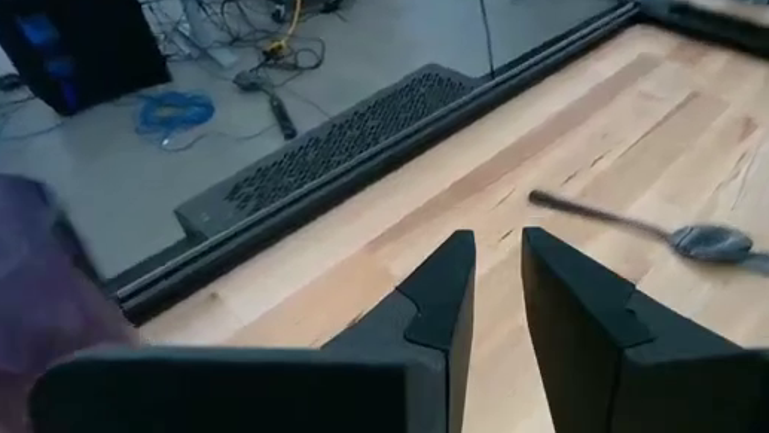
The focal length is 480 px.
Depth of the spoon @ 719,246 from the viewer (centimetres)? 37.3
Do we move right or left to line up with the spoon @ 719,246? right
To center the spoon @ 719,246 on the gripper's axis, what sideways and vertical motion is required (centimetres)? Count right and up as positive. 19.5, -12.8
